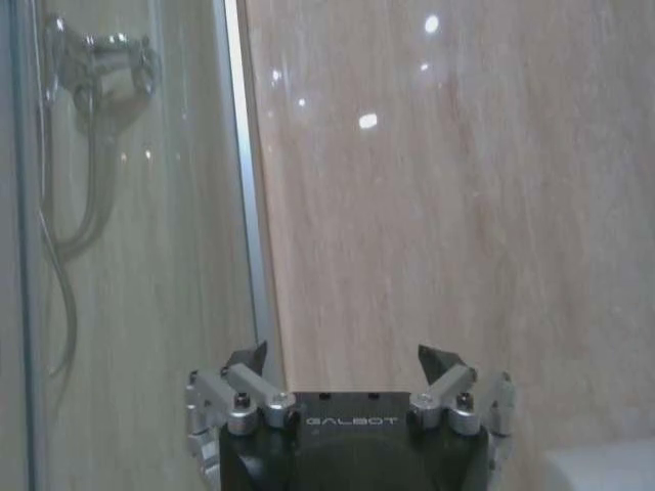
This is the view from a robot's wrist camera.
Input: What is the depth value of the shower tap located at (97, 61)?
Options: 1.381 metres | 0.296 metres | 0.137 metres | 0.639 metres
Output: 0.639 metres
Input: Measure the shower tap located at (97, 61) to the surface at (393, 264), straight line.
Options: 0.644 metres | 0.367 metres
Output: 0.644 metres
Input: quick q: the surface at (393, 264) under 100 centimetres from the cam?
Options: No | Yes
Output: Yes
